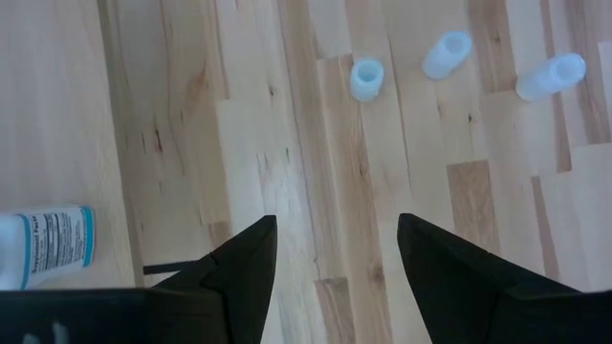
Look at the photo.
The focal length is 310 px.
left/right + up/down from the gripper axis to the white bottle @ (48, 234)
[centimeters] 18.4 centimeters left, 5.1 centimeters down
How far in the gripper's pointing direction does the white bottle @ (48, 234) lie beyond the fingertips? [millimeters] around 80 millimeters
